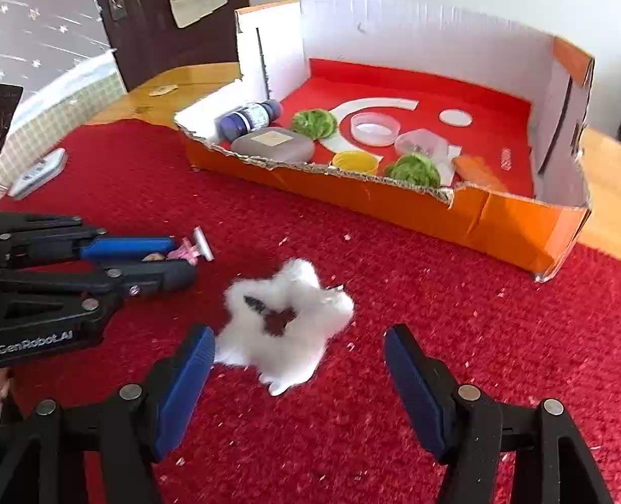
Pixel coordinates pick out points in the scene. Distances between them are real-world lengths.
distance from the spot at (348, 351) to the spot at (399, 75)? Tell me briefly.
Best guess: 29.8 cm.
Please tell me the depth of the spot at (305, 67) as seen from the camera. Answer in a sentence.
It's about 32.8 cm away.
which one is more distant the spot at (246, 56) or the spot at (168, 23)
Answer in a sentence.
The spot at (168, 23) sits farther back.
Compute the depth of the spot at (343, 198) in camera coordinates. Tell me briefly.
17.9 cm, roughly.
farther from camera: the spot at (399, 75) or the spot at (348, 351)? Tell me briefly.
Looks like the spot at (399, 75).
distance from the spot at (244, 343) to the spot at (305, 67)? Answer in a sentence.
I get 32.8 cm.
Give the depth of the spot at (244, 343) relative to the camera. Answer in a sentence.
The spot at (244, 343) sits about 13.8 cm away.
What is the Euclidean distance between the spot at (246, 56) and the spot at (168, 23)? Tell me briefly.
Roughly 106.1 cm in a straight line.
